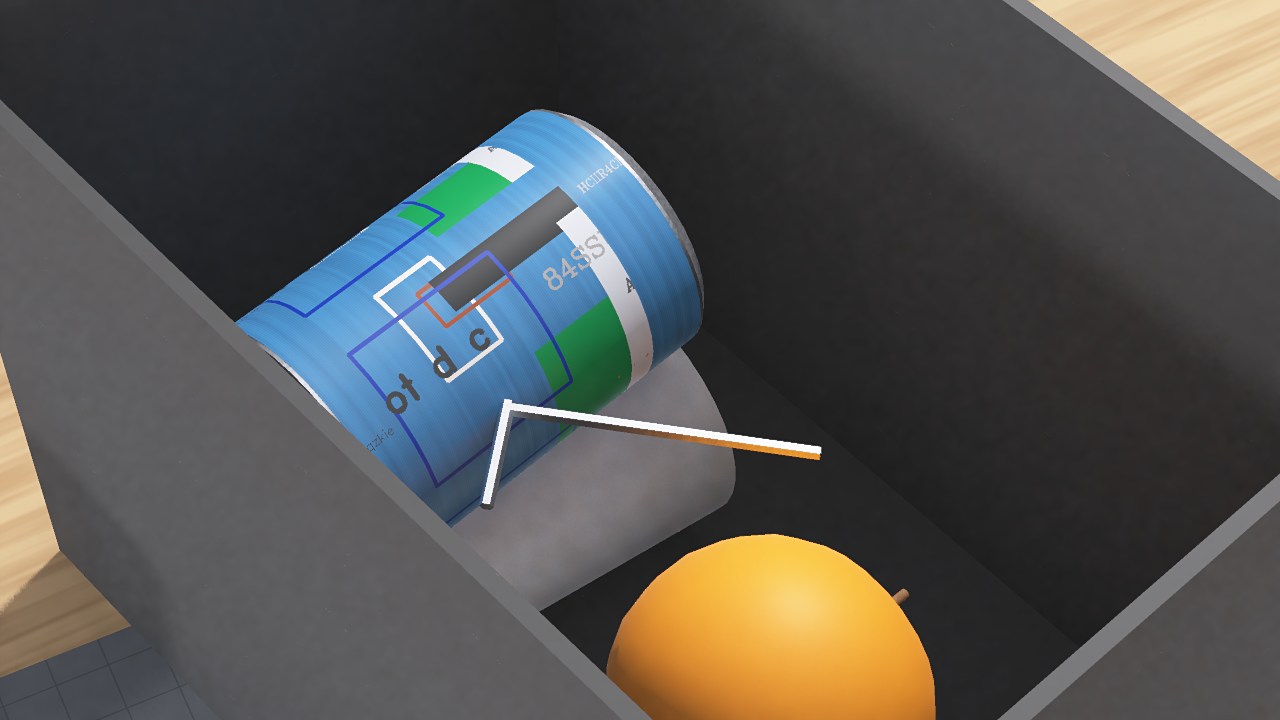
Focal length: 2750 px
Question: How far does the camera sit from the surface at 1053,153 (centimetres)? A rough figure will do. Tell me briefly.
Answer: The depth of the surface at 1053,153 is 66 centimetres.

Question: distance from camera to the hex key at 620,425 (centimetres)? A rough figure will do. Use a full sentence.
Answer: The picture puts the hex key at 620,425 at a depth of 67 centimetres.

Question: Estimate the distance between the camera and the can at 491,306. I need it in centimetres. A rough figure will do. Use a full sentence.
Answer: The can at 491,306 has a depth from the camera of 67 centimetres.

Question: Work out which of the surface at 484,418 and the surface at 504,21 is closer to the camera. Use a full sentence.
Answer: When the surface at 484,418 and the surface at 504,21 are compared by distance to the camera, the closer is the surface at 484,418.

